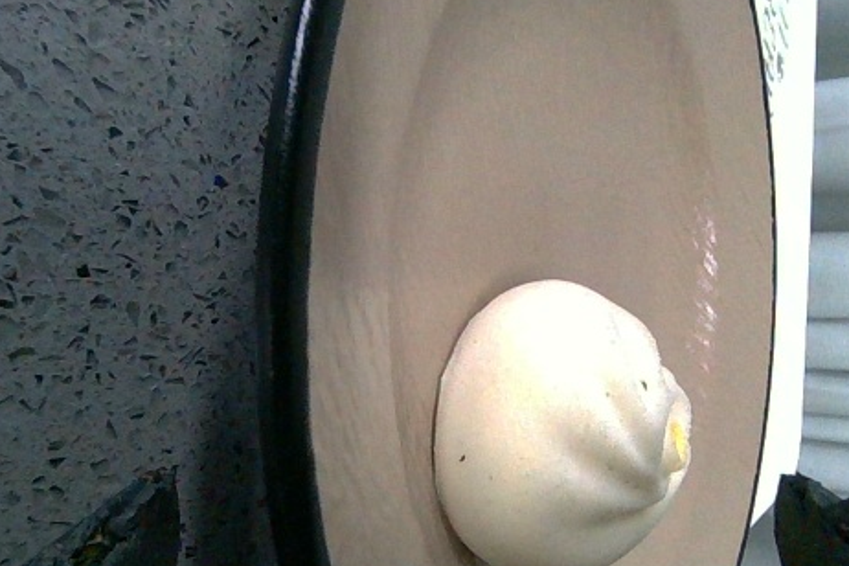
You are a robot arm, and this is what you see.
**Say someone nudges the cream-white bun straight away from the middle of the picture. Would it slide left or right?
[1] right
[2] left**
1

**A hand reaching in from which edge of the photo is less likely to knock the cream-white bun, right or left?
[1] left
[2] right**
1

